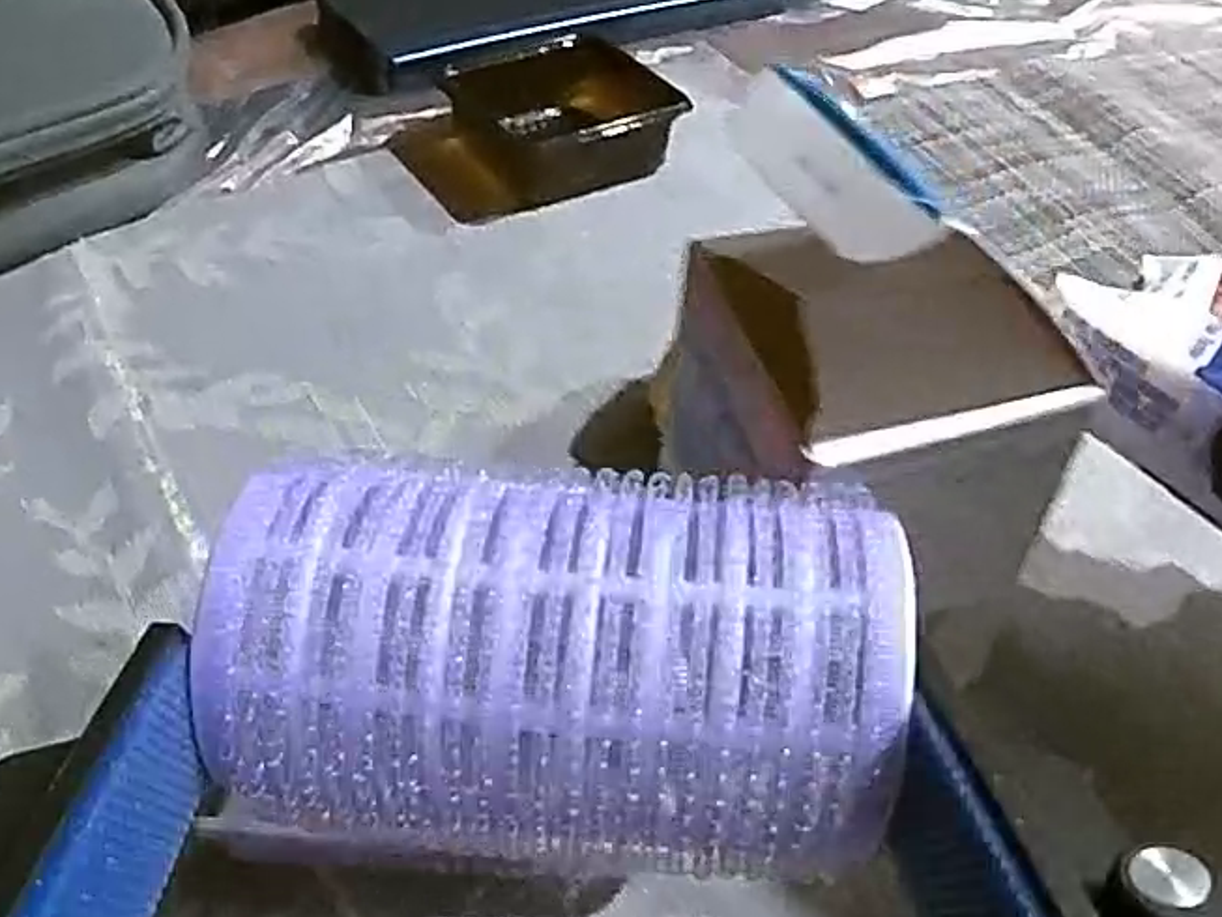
How far back from the lens is the purple roll? Tell me briefly.
Maybe 10.1 centimeters.
How wide does the hand have to open to take the purple roll? Answer in a sentence.
That'd be about 3.9 centimeters.
